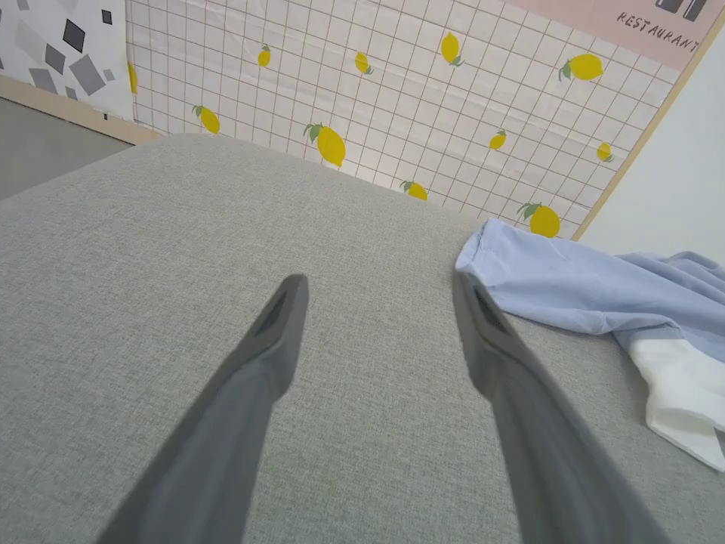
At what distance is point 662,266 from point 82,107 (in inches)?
56.38

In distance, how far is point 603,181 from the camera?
86.4cm

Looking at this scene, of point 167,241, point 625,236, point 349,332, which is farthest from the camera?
point 625,236

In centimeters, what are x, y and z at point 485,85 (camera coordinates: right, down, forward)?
(27.5, -42.0, 80.5)

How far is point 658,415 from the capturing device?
0.786 feet

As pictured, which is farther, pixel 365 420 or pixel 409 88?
pixel 409 88

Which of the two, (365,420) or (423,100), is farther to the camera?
(423,100)

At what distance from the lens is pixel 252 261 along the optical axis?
0.914 feet

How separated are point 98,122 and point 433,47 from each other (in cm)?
100.7

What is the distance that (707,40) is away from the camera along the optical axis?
2.210ft

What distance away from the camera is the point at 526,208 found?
37.08 inches

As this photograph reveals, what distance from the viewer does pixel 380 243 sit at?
337mm

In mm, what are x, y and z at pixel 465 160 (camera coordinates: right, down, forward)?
(258, -281, 910)

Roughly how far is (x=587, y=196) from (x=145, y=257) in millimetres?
966

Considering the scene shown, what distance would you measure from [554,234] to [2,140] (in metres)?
1.534

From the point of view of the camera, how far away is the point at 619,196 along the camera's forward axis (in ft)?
3.416

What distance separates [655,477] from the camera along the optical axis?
0.219 metres

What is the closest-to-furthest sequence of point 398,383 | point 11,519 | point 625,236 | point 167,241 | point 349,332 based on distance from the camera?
point 11,519 → point 398,383 → point 349,332 → point 167,241 → point 625,236

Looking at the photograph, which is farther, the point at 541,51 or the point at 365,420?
the point at 541,51

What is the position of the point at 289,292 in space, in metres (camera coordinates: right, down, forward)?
(-0.020, 0.005, 0.100)

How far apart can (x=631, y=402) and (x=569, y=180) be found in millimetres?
764

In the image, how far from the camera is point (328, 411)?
0.203 meters

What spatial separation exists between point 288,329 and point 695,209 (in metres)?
1.365
